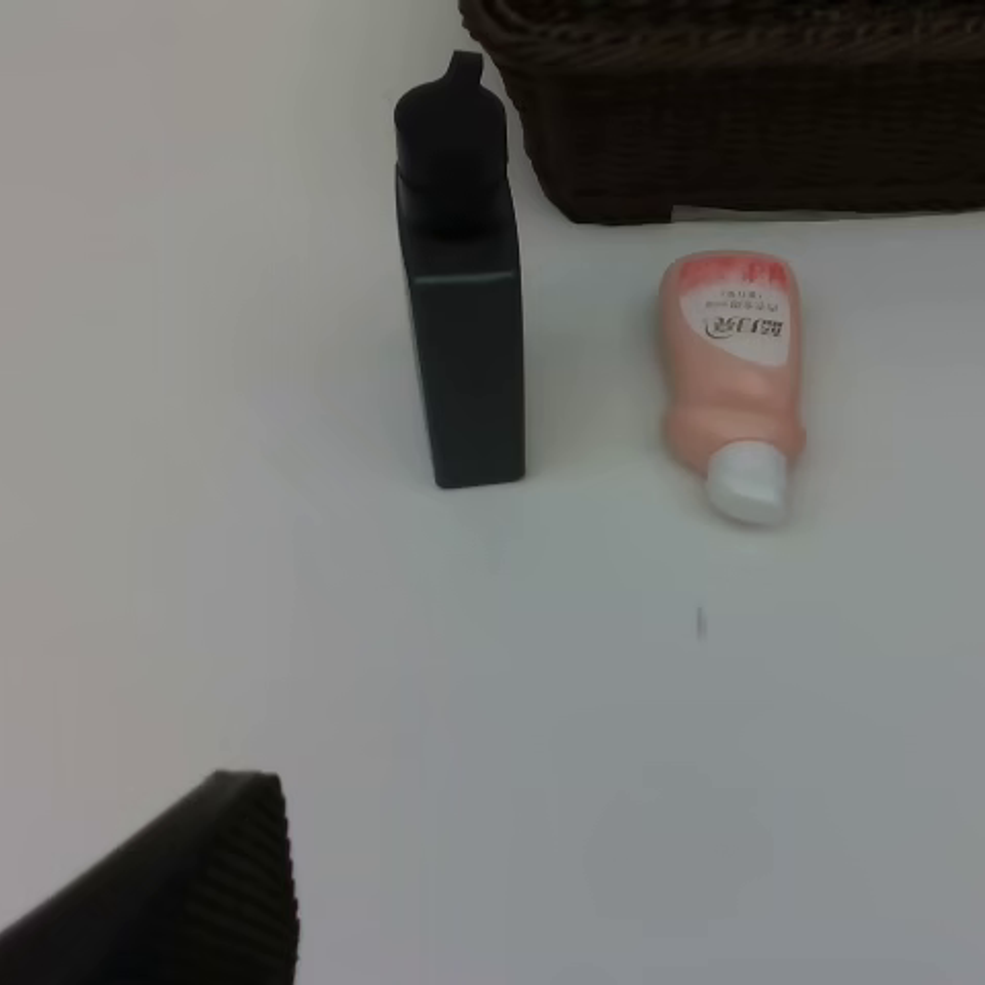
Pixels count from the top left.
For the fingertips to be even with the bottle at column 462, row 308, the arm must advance 27 cm.
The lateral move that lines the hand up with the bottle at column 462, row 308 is 6 cm left.
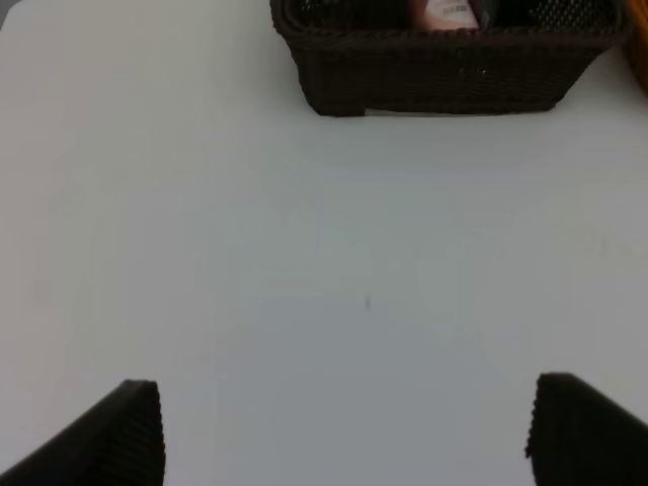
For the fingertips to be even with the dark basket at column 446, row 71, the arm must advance 44 cm.
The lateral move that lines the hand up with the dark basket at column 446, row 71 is 10 cm right.
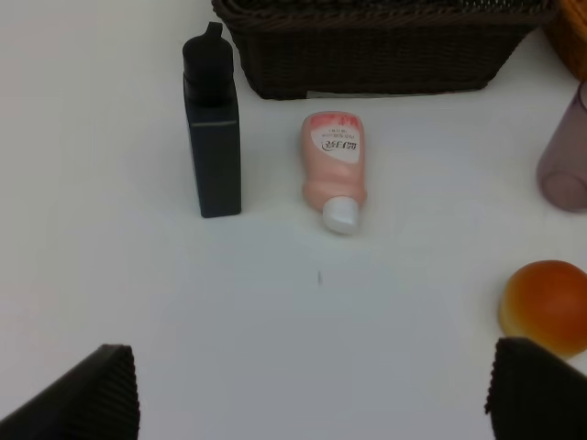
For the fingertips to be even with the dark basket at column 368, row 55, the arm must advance 41 cm.
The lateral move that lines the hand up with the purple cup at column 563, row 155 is 21 cm right.
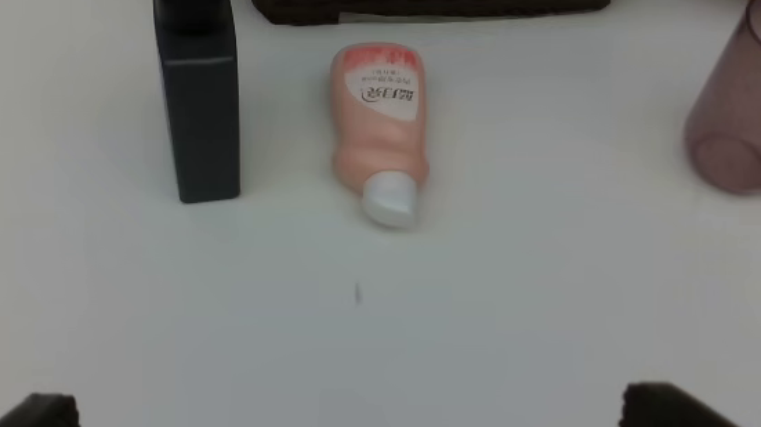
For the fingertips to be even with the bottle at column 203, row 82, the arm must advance 27 cm.
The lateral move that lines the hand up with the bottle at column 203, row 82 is 6 cm left.
